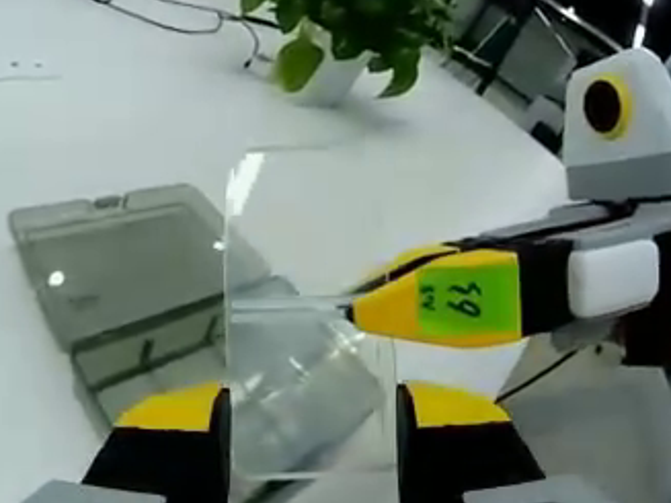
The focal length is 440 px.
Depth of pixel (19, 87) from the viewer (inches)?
Somewhere near 14.3 in.
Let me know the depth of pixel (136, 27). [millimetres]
About 615 mm.
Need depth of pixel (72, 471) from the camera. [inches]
It's 7.1 in away.
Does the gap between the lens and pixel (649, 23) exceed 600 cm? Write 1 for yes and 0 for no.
0
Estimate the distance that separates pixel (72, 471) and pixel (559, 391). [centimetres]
About 37.3 cm apart.
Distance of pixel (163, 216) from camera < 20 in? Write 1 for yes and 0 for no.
1
